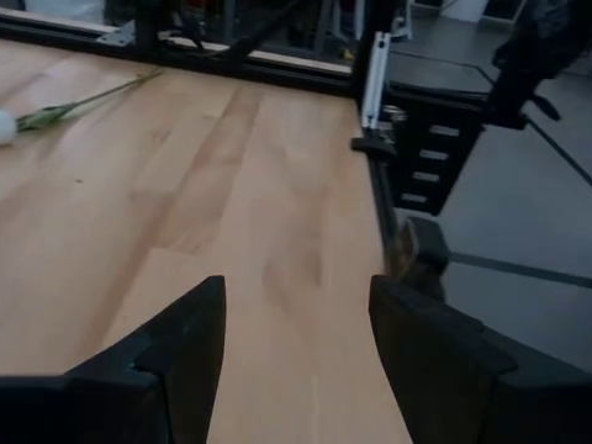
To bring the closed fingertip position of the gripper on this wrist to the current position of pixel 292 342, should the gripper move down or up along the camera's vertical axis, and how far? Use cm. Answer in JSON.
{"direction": "down", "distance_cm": 6.3}

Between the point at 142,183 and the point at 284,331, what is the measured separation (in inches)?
8.44

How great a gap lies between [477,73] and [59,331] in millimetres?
4542

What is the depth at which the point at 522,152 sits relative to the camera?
113.85 inches

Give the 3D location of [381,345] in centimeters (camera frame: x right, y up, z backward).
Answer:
(2.1, -3.0, -9.9)

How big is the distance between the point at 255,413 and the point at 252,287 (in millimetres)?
99

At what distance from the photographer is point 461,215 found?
2.090m

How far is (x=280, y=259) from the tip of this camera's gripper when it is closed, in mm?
231

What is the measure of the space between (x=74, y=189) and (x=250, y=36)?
1.349 ft

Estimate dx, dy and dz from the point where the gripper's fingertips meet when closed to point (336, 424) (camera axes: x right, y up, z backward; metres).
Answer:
(0.022, -0.100, -0.127)

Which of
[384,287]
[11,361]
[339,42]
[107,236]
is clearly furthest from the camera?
[339,42]

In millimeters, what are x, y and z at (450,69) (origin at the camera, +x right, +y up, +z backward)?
(1489, 1475, -3989)

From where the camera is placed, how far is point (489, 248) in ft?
6.223

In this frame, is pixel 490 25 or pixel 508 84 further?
pixel 490 25

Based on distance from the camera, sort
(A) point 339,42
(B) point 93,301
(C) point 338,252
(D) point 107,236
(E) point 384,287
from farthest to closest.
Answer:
(A) point 339,42 → (C) point 338,252 → (D) point 107,236 → (B) point 93,301 → (E) point 384,287

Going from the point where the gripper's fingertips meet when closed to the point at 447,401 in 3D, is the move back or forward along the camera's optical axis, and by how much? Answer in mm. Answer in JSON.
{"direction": "back", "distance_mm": 38}

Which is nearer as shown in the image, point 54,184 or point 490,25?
point 54,184

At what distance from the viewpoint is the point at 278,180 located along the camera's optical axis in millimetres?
438

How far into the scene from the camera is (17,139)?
411 mm

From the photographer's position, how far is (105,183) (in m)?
0.378

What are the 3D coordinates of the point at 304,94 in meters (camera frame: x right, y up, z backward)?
(0.012, 0.210, -0.661)

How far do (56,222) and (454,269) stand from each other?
5.474ft

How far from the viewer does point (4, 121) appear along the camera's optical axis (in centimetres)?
40.3

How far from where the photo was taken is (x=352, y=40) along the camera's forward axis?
9.405ft

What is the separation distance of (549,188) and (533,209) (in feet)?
1.204

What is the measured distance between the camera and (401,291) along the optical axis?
0.095 m

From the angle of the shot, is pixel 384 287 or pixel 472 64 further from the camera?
pixel 472 64
